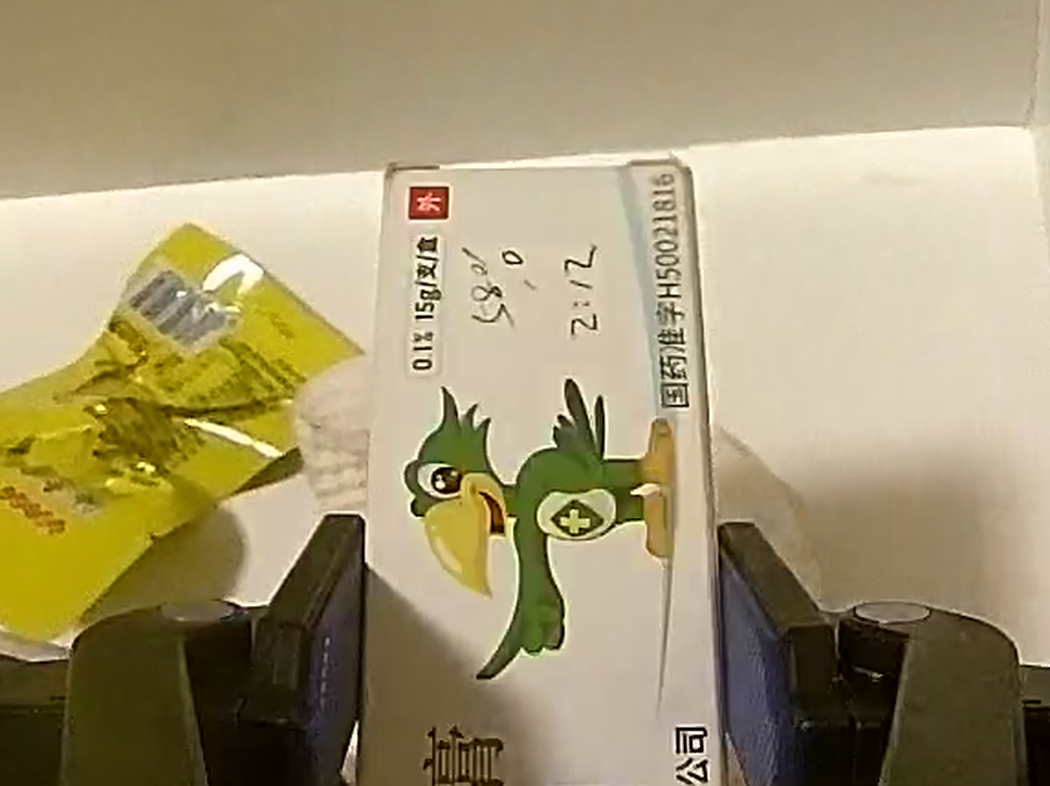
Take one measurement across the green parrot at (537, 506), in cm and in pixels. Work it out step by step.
Physical size ≈ 2.6 cm
Opposite edges: (433, 548), (670, 454)
Size in the image = √((670 - 433)² + (548 - 454)²) = 255 px
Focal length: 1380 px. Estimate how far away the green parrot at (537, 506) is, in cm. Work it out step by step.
Distance from the camera = focal length × physical size / size in the image = 1380 × 2.6 / 255 = 14.1 cm
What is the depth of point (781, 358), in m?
0.287
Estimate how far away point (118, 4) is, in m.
0.305
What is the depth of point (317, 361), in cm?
30.4
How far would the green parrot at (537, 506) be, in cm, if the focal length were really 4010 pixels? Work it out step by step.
Distance from the camera = focal length × physical size / size in the image = 4010 × 2.6 / 255 = 40.9 cm
